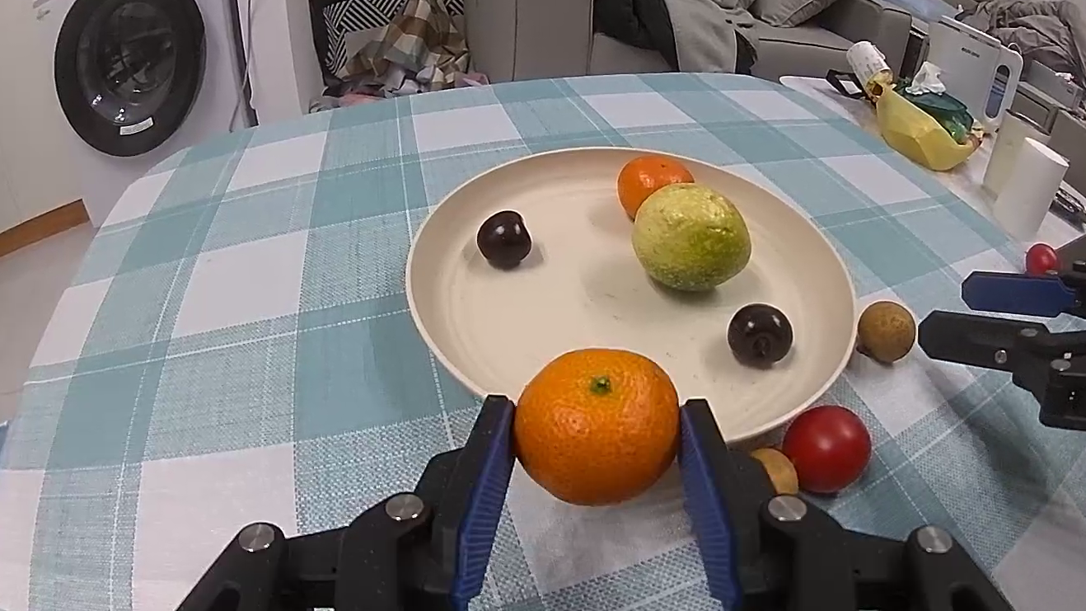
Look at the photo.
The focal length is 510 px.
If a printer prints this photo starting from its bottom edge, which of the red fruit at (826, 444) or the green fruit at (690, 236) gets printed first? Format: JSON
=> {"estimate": "the red fruit"}
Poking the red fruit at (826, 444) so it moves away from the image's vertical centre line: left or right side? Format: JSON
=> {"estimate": "left"}
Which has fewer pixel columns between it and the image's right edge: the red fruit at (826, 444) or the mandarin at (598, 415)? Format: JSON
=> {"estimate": "the red fruit"}
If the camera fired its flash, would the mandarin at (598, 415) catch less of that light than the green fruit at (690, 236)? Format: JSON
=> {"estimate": "no"}
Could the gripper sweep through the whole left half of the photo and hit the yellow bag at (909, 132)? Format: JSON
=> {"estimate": "no"}
